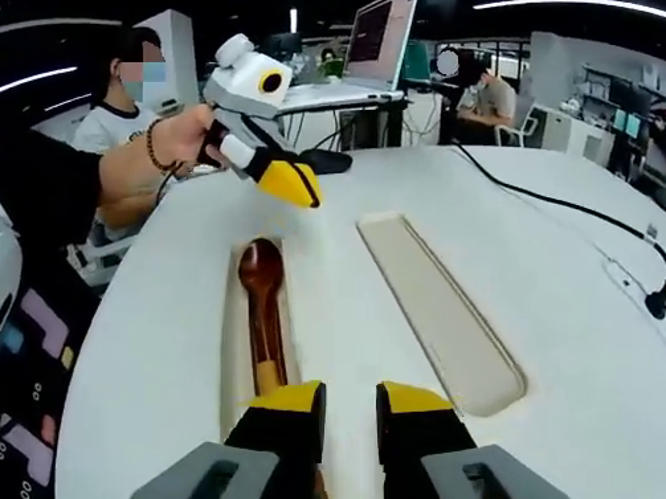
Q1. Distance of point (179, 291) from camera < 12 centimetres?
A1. no

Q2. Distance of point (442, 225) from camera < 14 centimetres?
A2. no

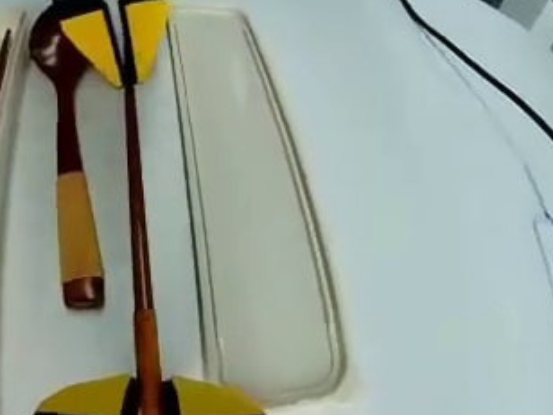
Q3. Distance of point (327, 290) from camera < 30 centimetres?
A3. yes

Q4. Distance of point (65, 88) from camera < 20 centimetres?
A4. yes

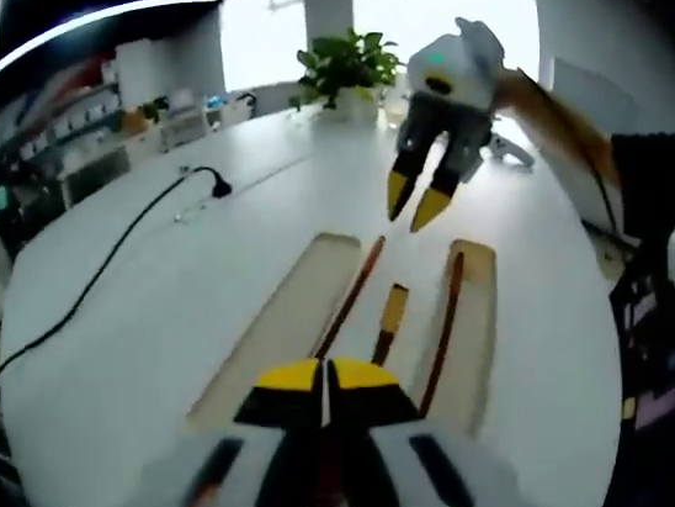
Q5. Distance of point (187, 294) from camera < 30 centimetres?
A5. yes

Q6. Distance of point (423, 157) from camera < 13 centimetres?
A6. no

